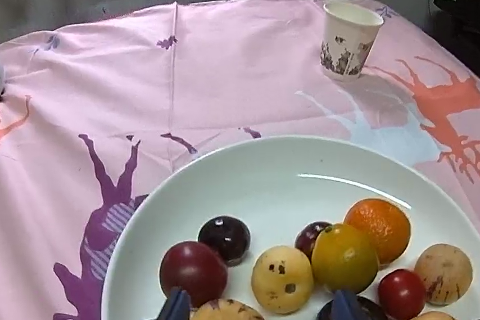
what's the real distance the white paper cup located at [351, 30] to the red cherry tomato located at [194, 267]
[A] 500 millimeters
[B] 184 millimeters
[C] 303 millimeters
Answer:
C
